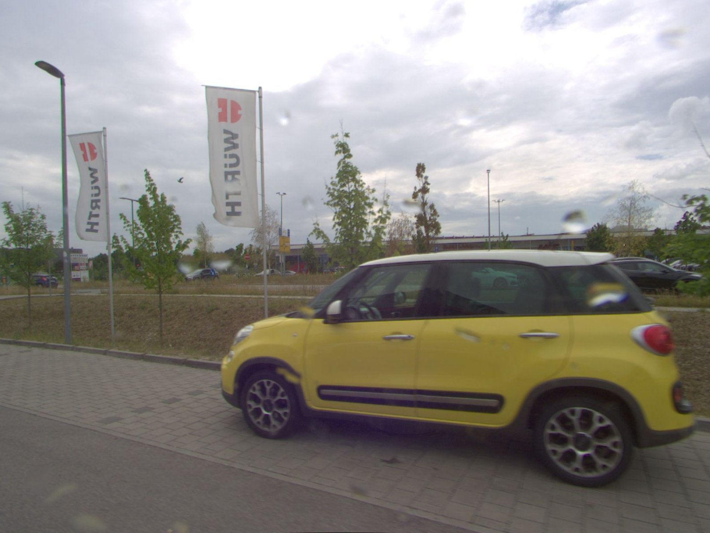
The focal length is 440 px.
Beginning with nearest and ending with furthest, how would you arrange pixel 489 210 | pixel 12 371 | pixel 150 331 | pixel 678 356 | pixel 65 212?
pixel 678 356 < pixel 12 371 < pixel 65 212 < pixel 150 331 < pixel 489 210

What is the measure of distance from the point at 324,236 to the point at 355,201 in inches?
50.4

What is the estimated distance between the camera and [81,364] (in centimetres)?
742

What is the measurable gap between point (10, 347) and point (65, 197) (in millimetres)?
3372

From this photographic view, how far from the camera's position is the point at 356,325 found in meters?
3.76

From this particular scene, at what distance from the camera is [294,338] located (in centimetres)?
394

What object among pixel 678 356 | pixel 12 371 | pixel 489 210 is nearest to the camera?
pixel 678 356

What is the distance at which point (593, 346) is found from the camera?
3.11 metres

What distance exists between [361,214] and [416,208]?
30.8 feet

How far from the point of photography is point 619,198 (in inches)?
1349

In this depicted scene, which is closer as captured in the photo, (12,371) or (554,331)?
(554,331)

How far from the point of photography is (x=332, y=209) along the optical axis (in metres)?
10.7

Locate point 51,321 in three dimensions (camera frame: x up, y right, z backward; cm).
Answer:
(-230, -1322, -1844)

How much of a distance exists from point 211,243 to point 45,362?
4482 centimetres

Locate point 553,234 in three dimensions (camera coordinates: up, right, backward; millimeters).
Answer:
(5445, 35357, -79302)

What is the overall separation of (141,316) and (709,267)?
17876 millimetres

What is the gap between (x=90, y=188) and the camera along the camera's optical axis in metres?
16.4

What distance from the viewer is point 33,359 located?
798 centimetres

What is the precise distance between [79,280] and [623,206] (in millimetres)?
44397

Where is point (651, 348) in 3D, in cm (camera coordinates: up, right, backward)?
(-53, 199, -300)

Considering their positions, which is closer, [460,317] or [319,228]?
[460,317]

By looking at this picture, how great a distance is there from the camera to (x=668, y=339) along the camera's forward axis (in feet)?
10.1
